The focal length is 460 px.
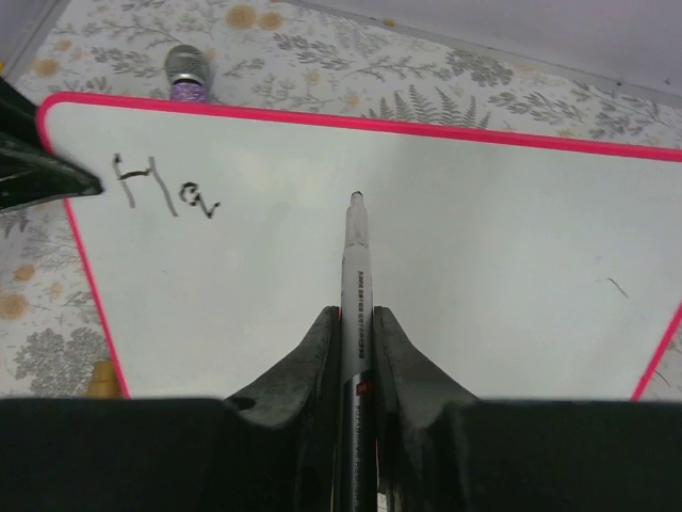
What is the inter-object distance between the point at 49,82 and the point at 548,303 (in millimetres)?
641

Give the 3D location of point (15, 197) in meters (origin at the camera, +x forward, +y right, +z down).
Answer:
(0.314, -0.217, -0.039)

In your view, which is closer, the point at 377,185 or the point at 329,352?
the point at 329,352

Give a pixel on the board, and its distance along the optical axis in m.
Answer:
(500, 245), 0.279 m

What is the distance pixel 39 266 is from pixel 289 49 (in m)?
0.39

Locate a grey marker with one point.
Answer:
[355,277]

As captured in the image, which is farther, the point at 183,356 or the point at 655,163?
the point at 183,356

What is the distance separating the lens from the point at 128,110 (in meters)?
0.28

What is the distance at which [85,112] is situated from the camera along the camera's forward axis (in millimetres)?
291

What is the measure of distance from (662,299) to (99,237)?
382 millimetres

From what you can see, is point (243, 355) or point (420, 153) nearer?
point (420, 153)

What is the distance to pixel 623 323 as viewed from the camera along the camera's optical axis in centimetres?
28.9

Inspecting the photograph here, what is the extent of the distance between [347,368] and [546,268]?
20.8 cm

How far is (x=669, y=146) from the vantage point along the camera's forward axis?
48.7 centimetres

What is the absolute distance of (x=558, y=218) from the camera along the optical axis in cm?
26.2

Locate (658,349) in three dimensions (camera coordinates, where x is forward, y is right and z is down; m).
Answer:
(0.292, 0.209, 0.062)

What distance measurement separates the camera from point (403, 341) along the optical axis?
0.363ft

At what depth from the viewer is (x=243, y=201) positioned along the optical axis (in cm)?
30.0

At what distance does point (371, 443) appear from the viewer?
0.336 feet
